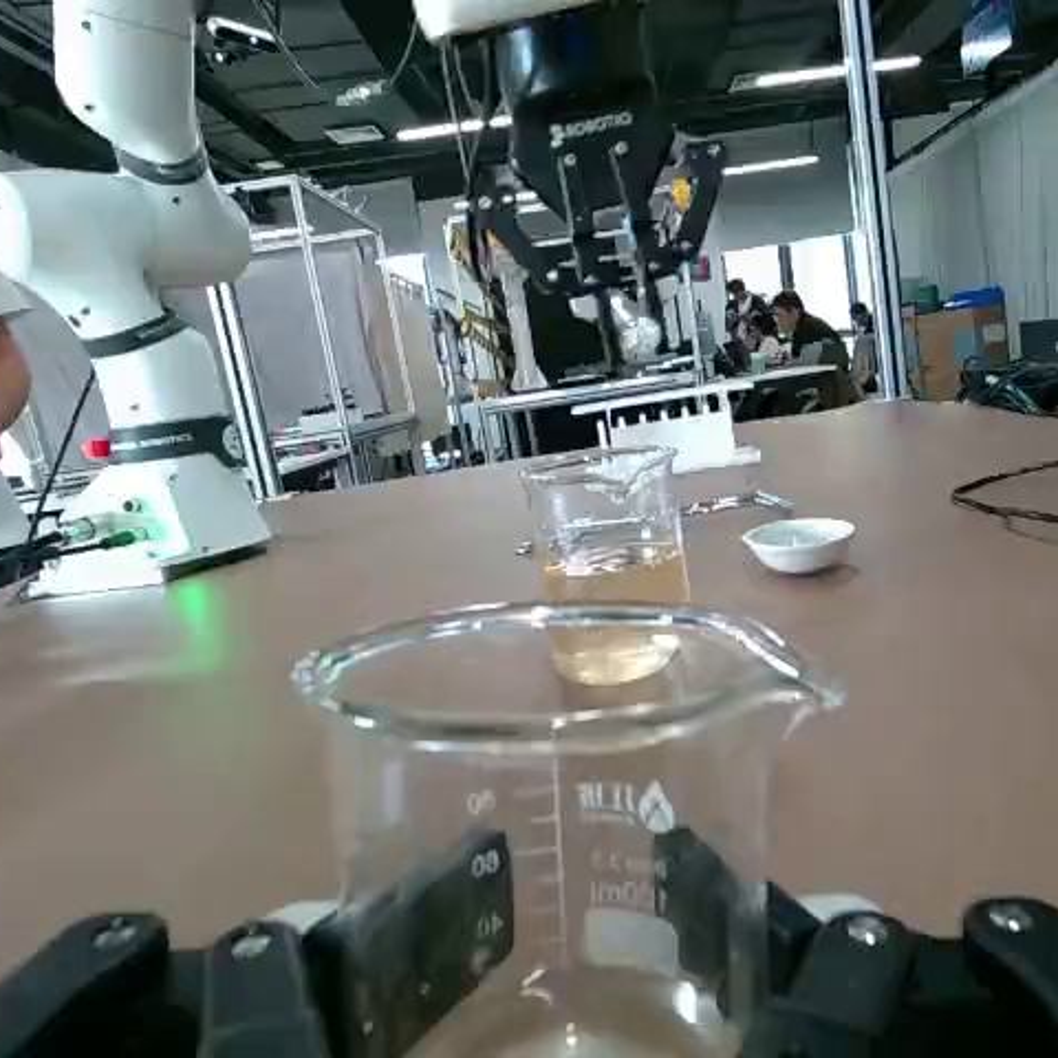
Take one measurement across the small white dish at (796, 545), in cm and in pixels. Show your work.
Physical span ≈ 5.7 cm
Edges: (750, 546), (847, 546)
Apparent span = 847 − 750 = 97 px
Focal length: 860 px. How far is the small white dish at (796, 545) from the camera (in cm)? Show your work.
Depth = focal length × physical span ÷ apparent span = 860 × 5.7 ÷ 97 = 50.5 cm
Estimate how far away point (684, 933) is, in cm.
11.3
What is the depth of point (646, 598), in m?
0.391
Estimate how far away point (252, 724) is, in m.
0.413
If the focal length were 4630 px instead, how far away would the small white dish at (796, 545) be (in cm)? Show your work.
Depth = focal length × physical span ÷ apparent span = 4630 × 5.7 ÷ 97 = 272.1 cm
